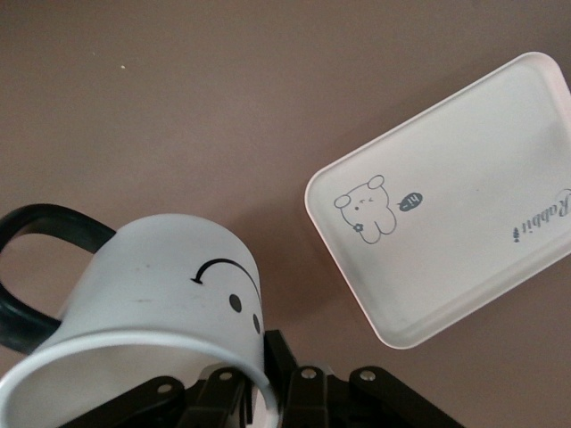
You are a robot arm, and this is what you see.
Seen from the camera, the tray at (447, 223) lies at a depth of 0.375 meters.
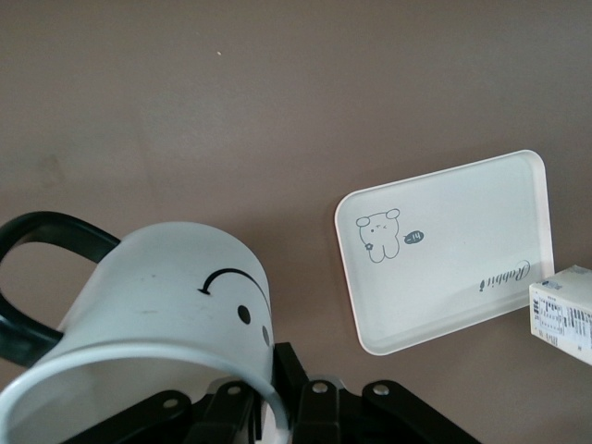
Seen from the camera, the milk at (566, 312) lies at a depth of 0.431 meters.
